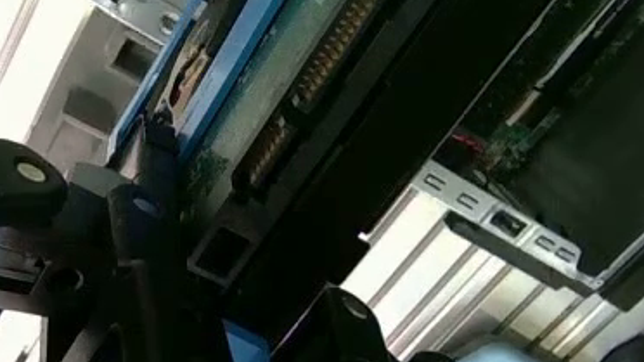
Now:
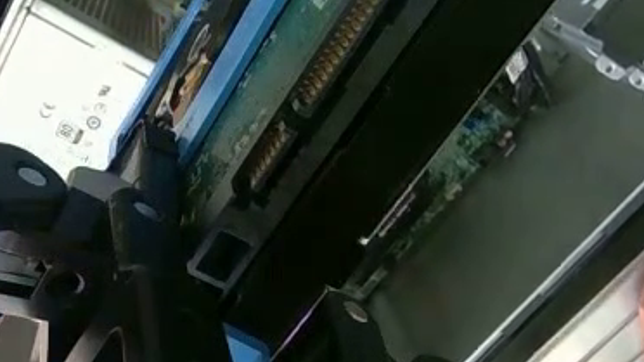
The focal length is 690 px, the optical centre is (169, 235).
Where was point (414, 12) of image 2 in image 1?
moved
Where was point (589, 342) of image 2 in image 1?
out of view
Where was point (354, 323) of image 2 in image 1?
on the gripper
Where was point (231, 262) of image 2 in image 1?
moved
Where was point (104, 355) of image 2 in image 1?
on the gripper
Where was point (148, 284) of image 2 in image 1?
on the gripper
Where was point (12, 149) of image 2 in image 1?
on the gripper
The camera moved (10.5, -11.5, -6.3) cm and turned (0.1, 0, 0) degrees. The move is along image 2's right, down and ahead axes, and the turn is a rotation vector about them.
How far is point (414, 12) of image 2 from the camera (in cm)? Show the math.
Same point in image 1: it moved, so can't triangulate
Depth ≈ 10.6 cm
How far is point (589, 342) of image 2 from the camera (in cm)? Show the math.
Same point in image 1: out of view, so can't triangulate
Depth ≈ 62.0 cm
